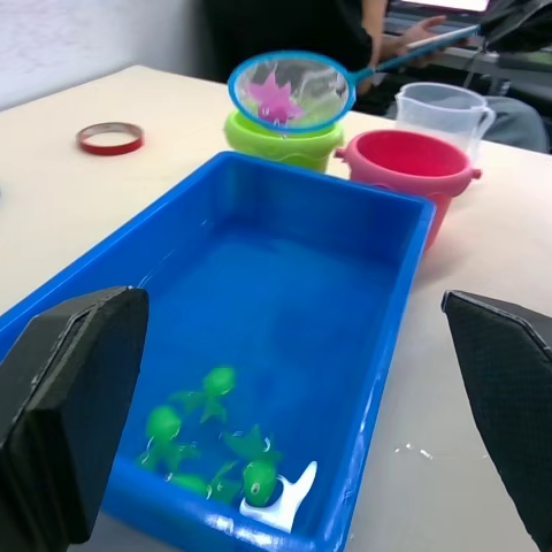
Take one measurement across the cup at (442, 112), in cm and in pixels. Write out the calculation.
Real size ~ 11.4 cm
Edges: (399, 93), (484, 132)
Size in the image = sqrt((484 - 399)**2 + (132 - 93)**2) = 94 px
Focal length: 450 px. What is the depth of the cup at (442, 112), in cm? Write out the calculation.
Distance from the camera = focal length * real size / size in the image = 450 * 11.4 / 94 = 54.6 cm
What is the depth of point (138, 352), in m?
0.091
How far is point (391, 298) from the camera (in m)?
0.262
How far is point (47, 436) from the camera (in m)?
0.057
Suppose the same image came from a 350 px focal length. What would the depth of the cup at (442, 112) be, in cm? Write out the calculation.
Distance from the camera = focal length * real size / size in the image = 350 * 11.4 / 94 = 42.4 cm
